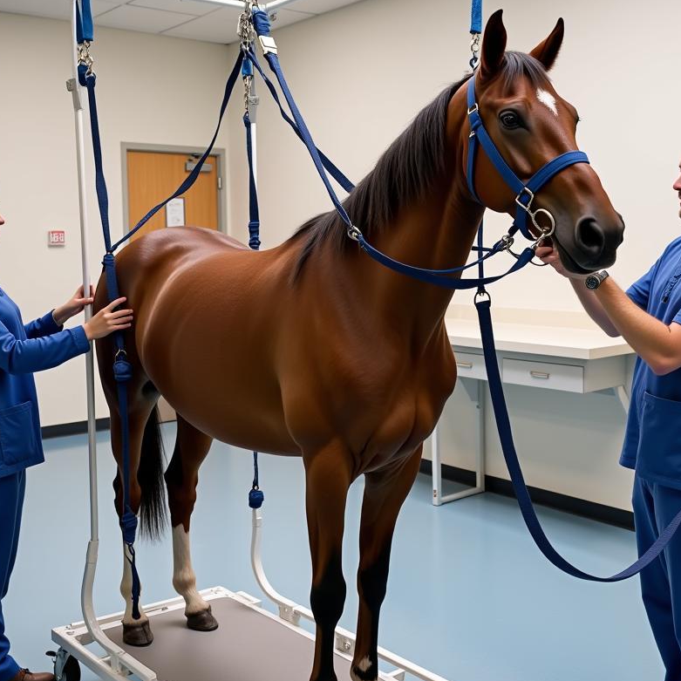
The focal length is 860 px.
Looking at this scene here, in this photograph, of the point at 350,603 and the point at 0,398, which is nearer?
the point at 0,398

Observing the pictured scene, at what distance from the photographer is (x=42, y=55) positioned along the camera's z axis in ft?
18.2

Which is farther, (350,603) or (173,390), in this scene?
(350,603)

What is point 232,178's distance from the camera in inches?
256

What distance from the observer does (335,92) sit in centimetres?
542

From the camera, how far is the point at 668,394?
6.41ft

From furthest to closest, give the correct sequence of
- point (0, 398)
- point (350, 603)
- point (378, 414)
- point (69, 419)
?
1. point (69, 419)
2. point (350, 603)
3. point (0, 398)
4. point (378, 414)

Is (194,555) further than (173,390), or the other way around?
(194,555)

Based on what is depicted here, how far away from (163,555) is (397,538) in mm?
1005

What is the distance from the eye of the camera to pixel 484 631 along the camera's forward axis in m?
2.87

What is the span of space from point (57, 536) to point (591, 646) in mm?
2338

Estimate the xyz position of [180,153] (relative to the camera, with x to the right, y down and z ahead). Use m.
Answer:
(-1.17, -1.37, 6.26)

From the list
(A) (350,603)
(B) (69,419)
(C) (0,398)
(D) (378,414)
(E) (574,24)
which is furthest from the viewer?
(B) (69,419)

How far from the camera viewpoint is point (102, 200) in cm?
229

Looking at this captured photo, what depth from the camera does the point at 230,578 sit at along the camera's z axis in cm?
335

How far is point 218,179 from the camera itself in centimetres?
648

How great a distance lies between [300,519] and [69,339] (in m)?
2.10

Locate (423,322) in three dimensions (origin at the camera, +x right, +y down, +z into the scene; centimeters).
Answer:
(17, -4, 176)

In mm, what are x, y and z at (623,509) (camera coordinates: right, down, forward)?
(1288, 769, 3926)

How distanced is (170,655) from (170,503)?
474 millimetres

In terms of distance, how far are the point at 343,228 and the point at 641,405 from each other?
2.79 ft

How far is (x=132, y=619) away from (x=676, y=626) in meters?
1.50

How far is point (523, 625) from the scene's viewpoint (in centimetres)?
291
